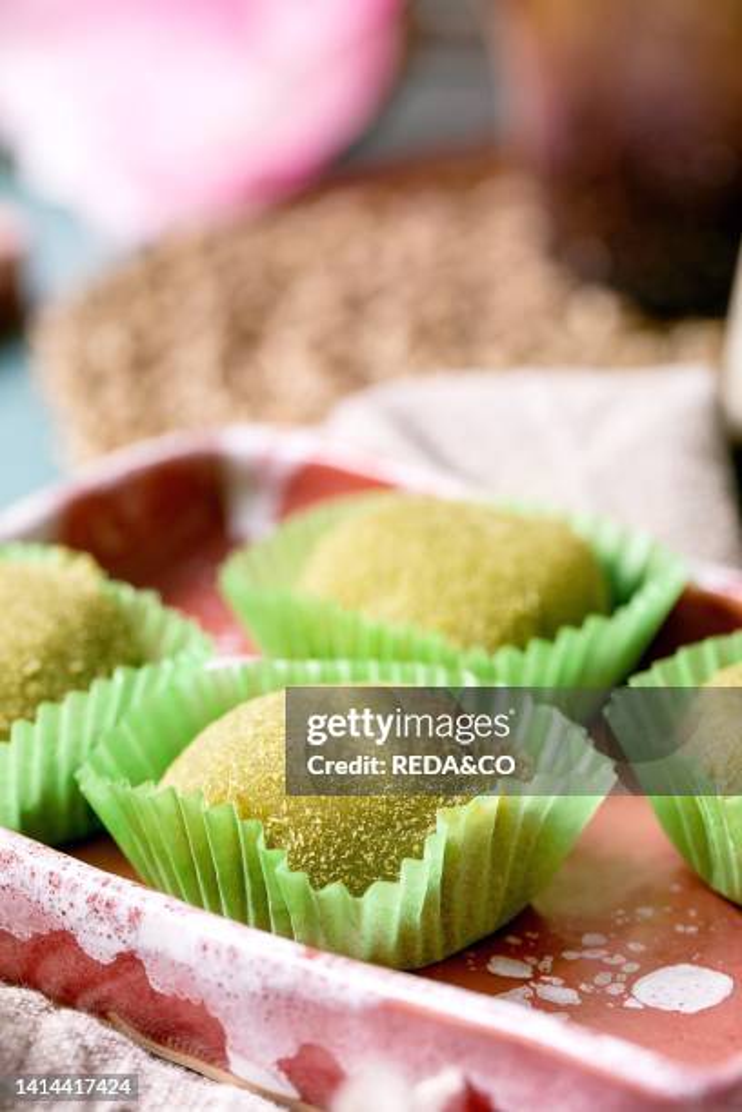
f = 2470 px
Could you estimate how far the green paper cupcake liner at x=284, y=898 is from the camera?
31.0 cm.

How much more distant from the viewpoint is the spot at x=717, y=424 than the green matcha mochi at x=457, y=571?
9.0 cm.

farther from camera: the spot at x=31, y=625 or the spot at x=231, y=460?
The spot at x=231, y=460.

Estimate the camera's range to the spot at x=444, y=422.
47.7 cm.

